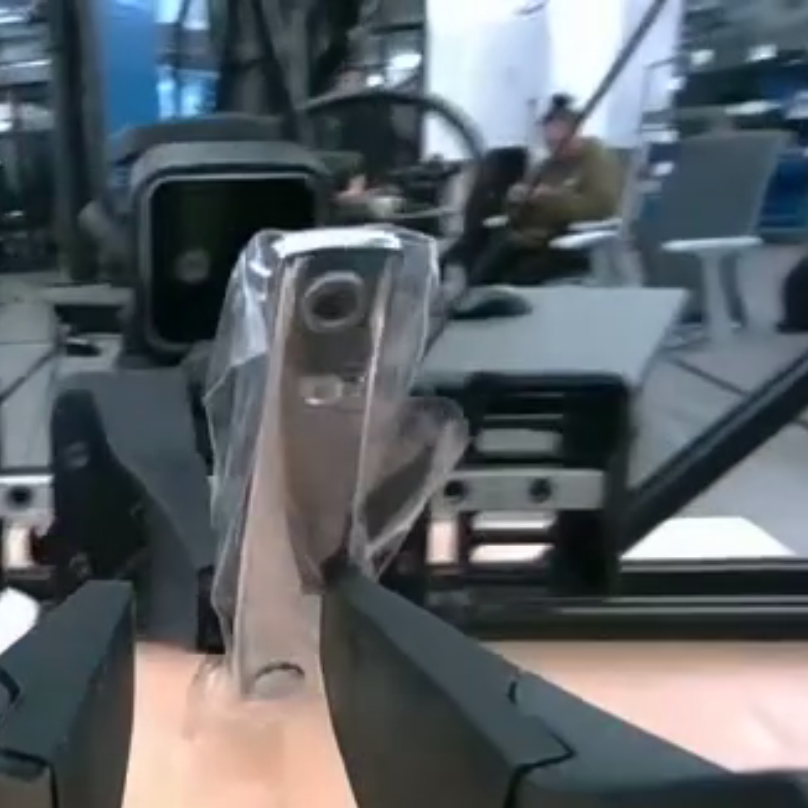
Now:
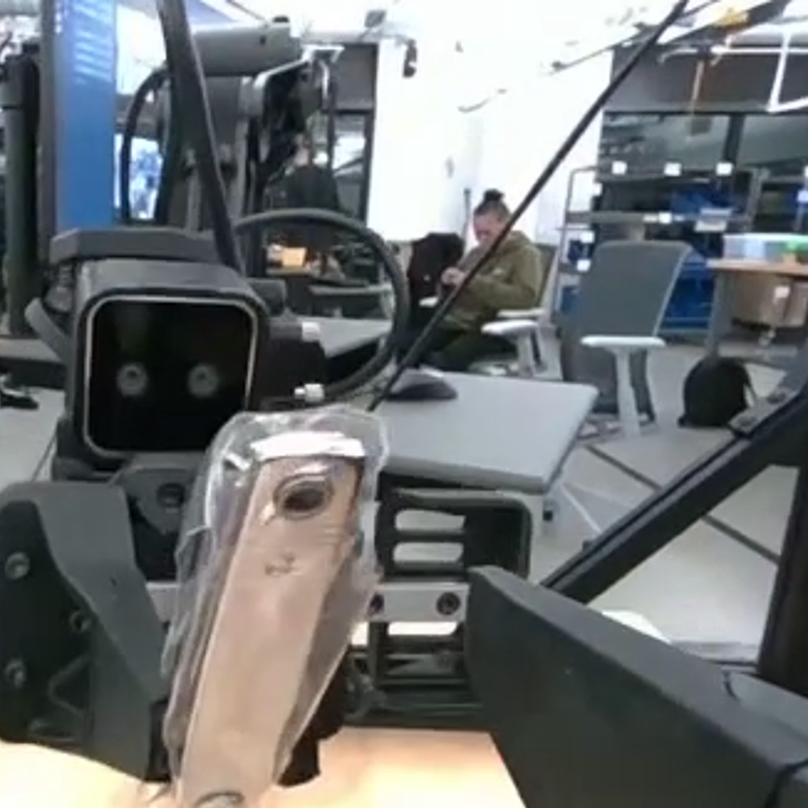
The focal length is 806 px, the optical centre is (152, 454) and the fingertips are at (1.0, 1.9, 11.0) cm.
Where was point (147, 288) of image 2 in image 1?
[203, 166]
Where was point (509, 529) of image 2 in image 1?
[609, 408]
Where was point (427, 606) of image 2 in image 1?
[516, 493]
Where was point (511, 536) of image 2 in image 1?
[612, 415]
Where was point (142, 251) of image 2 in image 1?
[197, 135]
